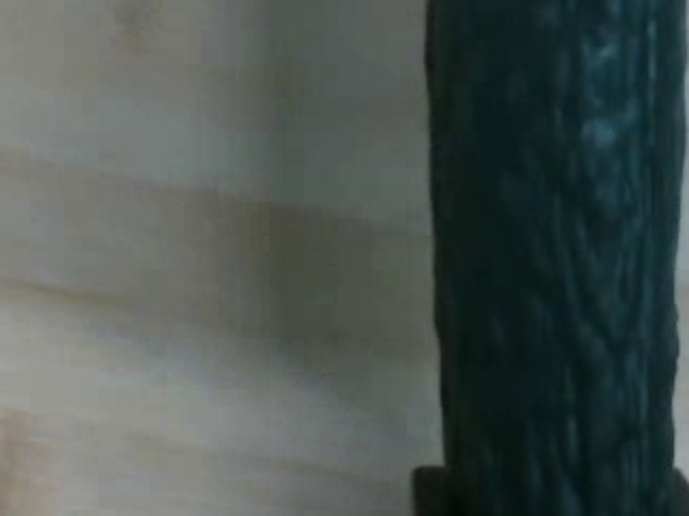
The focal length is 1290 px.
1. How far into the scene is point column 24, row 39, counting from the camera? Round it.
~25 cm
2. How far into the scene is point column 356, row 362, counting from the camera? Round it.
~25 cm
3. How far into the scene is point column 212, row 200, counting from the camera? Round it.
~25 cm
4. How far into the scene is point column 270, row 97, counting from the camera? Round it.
~25 cm
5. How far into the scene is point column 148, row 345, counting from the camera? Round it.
~25 cm
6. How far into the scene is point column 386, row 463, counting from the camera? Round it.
~25 cm
